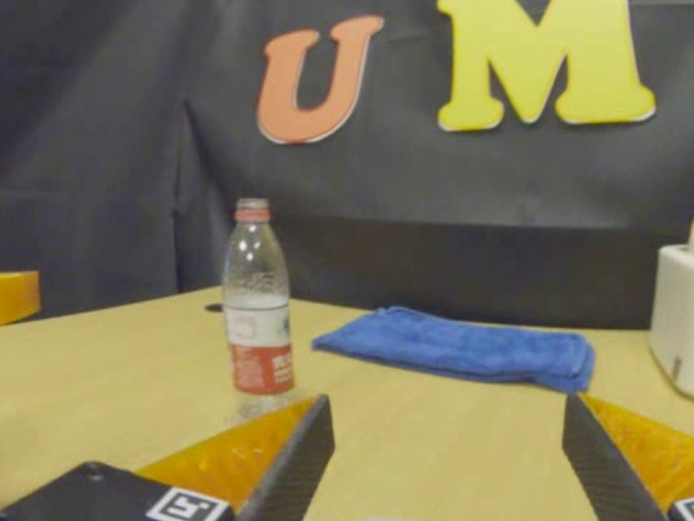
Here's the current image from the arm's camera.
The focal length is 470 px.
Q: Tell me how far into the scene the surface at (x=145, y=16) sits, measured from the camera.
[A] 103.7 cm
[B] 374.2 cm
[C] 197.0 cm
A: A
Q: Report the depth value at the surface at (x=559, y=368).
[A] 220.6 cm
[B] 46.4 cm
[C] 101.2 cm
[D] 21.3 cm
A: B
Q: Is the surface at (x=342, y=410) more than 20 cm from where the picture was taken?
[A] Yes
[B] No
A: A
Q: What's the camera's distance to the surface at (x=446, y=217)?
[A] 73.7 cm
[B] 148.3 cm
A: A
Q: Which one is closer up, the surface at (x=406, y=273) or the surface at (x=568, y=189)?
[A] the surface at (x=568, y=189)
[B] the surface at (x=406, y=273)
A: A
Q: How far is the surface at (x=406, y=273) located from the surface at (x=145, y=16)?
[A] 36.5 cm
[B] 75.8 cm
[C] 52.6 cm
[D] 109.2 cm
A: D
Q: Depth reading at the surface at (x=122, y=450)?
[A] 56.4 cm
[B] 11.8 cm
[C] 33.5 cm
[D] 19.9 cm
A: C
